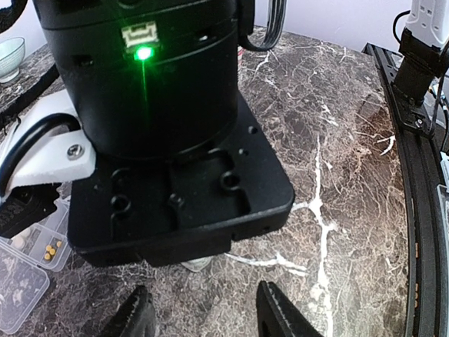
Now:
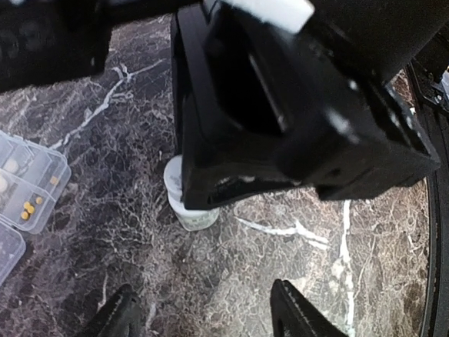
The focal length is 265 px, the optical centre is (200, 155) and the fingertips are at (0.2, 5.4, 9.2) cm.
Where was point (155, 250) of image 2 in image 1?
[158, 282]
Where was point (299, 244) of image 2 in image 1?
[280, 272]
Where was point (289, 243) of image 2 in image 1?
[271, 272]
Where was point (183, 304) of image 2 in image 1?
[182, 325]
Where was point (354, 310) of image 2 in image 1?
[333, 327]
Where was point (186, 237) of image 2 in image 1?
[183, 271]
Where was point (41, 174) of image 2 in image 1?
[59, 221]
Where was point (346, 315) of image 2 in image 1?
[325, 331]
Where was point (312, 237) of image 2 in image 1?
[291, 266]
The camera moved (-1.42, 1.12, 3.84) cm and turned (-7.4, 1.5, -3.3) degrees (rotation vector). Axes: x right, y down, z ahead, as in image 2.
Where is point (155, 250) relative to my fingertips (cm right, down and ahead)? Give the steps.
In image 1: (158, 282)
Lens distortion: too large to triangulate
Depth ≈ 16.4 cm
Right of the camera ≈ -2.9 cm
Down from the camera ≈ 6.2 cm
Offset = (right, down, depth) − fingertips = (-2.9, 6.2, 16.4) − (0.2, 5.4, 9.2) = (-3.1, 0.8, 7.2) cm
Between the fingers? no
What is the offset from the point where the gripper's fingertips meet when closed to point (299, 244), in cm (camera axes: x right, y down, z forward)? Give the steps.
In image 1: (280, 272)
Lens distortion: large, but it mostly cancels out here
Corrected for the turn = (280, 272) rotated by (7.4, -1.5, 3.3) degrees = (263, 236)
Disparity in x = 263 − 299 = -36 px
Pixels from centre = 263 − 200 = 63 px
Depth = (focal length × move right − pixels from centre × move ahead) ÷ disparity = (265 × (-1.42) − 63 × 3.84) ÷ (-36) = (-376.3 − 241.92) ÷ (-36) = -618.22 ÷ (-36) = 17.2 cm
Right of the camera ≈ 7.1 cm
Down from the camera ≈ 6.3 cm
Offset = (right, down, depth) − fingertips = (7.1, 6.3, 17.2) − (0.2, 5.4, 9.2) = (6.9, 0.9, 8.0) cm
Between the fingers? no
